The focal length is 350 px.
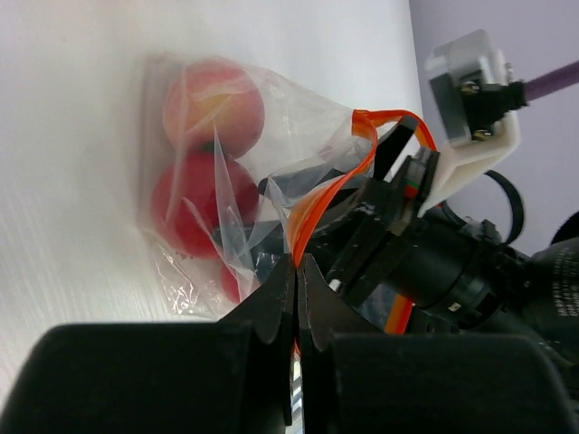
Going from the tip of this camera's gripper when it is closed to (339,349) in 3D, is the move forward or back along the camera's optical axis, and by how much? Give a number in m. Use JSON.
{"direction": "back", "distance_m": 0.116}

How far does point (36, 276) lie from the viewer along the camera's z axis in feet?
0.726

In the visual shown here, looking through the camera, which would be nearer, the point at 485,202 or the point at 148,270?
the point at 148,270

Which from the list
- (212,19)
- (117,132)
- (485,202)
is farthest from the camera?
(485,202)

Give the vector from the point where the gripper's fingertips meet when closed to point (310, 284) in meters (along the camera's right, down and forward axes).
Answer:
(0.004, 0.001, -0.043)

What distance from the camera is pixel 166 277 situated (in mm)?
284

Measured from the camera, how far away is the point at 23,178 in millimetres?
216

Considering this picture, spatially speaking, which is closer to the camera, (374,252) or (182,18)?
(374,252)

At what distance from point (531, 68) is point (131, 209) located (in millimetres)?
584

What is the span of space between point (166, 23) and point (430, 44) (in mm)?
481

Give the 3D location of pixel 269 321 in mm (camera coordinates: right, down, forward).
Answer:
(-6, 23, 79)

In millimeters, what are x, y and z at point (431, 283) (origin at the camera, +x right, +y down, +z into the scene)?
(75, 36, 193)

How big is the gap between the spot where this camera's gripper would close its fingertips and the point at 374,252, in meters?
0.054

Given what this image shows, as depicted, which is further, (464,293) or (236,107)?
(236,107)

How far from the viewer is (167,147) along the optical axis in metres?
0.282

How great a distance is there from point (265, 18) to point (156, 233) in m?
0.238

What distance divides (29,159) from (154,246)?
0.326 ft

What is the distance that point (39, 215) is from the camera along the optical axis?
0.727ft

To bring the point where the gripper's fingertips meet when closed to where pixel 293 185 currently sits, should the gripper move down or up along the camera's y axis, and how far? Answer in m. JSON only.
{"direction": "up", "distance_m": 0.043}

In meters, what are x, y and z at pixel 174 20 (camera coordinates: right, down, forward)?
(-0.097, -0.159, 0.282)

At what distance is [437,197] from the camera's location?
6.73 inches

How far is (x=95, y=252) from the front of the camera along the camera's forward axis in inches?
9.67

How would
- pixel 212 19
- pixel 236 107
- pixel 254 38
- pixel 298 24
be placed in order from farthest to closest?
pixel 298 24
pixel 254 38
pixel 212 19
pixel 236 107

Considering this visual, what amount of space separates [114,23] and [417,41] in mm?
523

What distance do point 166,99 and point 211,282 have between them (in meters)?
0.157

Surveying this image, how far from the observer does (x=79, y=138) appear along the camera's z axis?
23.7 centimetres

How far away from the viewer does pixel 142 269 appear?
0.884 feet
